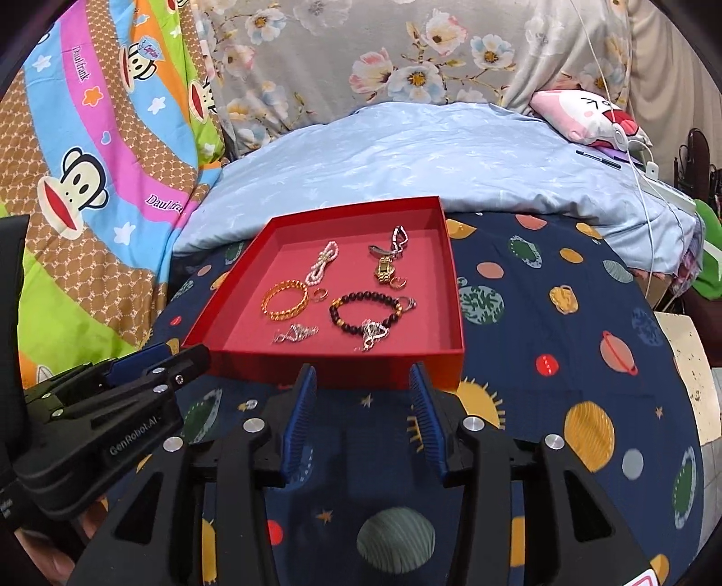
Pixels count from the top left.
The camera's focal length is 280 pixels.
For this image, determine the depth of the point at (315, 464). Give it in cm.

Approx. 17.7 centimetres.

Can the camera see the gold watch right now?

Yes.

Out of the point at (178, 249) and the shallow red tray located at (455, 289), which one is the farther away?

The point at (178, 249).

